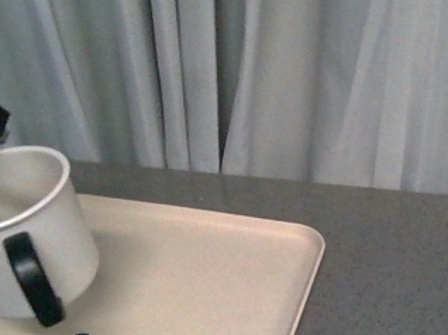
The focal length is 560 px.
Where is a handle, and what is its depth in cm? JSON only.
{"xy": [26, 266], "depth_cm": 34.2}
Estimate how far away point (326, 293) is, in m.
0.493
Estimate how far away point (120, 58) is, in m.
0.640
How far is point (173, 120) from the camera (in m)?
0.662
